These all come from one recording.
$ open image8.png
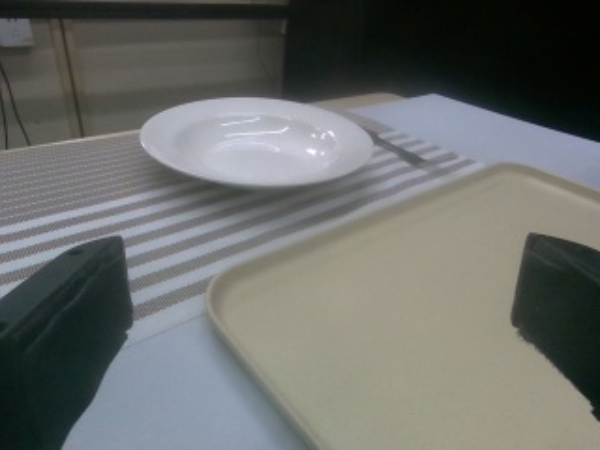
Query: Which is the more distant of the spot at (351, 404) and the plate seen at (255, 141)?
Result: the plate seen at (255, 141)
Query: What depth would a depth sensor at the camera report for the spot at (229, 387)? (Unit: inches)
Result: 7.6 inches
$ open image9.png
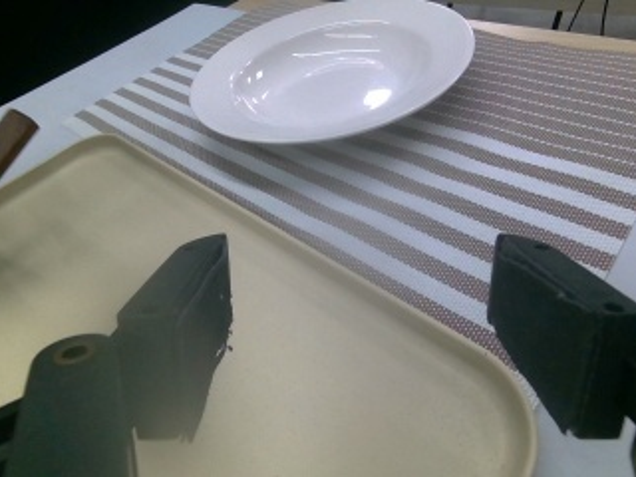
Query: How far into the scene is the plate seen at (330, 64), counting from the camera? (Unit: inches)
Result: 14.5 inches
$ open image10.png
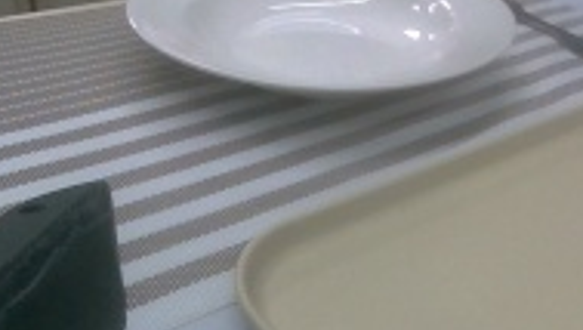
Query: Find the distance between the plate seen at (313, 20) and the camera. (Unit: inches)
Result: 16.8 inches
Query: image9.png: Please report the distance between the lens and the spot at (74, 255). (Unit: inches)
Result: 10.8 inches
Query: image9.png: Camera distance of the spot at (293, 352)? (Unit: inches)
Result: 7.7 inches
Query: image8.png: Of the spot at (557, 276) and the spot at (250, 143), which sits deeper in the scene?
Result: the spot at (250, 143)
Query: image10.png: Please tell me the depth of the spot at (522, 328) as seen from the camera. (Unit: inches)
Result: 8.5 inches
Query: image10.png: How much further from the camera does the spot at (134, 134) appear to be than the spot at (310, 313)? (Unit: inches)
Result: 3.8 inches
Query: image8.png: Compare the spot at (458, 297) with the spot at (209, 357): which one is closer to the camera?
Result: the spot at (209, 357)
